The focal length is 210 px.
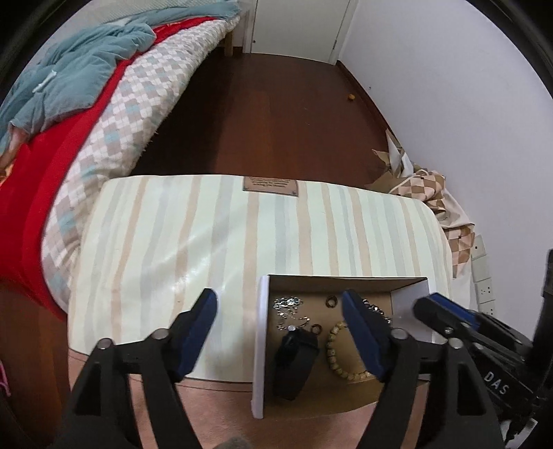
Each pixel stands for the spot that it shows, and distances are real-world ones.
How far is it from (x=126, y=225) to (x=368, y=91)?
1697 millimetres

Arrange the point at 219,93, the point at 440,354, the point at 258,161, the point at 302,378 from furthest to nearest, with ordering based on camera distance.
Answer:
the point at 219,93
the point at 258,161
the point at 302,378
the point at 440,354

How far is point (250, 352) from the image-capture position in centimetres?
19.4

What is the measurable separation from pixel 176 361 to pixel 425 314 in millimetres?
163

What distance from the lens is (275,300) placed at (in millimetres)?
218

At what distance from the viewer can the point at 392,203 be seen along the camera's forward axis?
0.303m

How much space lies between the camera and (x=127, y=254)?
209 millimetres

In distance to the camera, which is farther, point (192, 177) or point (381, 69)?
point (381, 69)

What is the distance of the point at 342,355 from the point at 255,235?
0.173 m

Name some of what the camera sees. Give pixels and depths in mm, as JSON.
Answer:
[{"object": "open cardboard box", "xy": [263, 332], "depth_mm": 142}, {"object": "striped desk", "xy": [194, 249], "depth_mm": 227}, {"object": "black pouch", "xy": [296, 363], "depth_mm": 152}, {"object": "bed", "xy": [114, 114], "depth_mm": 277}, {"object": "small brown label", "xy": [270, 185], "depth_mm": 277}]

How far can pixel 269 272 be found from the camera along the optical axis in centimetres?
23.1

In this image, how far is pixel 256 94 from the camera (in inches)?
43.59

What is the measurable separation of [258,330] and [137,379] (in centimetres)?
16.5

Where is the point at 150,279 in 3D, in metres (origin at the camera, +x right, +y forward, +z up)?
(-0.144, 0.203, -0.051)

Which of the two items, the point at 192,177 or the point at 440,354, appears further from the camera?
the point at 192,177

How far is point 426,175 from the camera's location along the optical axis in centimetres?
59.8

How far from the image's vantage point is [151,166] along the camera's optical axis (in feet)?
2.578

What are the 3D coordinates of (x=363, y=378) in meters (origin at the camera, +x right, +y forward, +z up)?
(0.101, 0.193, -0.169)
